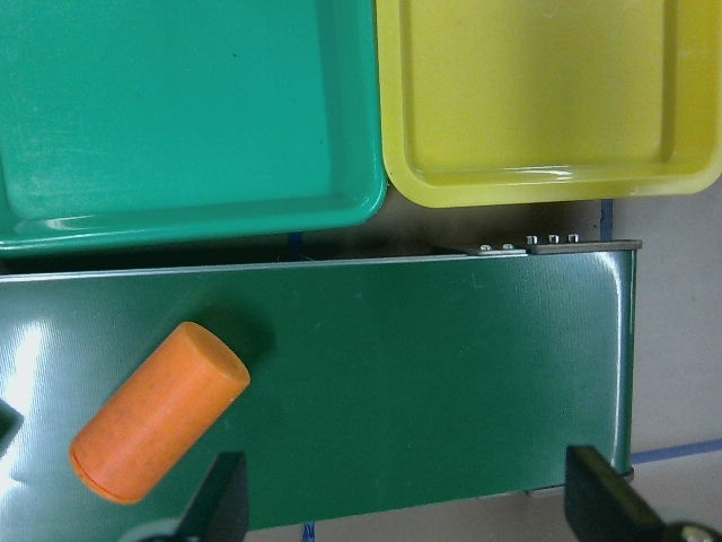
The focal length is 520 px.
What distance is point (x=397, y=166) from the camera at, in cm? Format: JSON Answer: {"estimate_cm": 33.1}
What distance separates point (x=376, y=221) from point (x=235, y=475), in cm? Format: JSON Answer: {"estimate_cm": 25.0}
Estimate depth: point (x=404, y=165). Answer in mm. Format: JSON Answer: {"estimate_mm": 331}
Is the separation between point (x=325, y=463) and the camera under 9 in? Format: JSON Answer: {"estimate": false}
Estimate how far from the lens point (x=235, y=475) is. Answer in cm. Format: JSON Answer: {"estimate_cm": 13.2}
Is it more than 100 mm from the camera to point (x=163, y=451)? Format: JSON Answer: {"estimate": true}
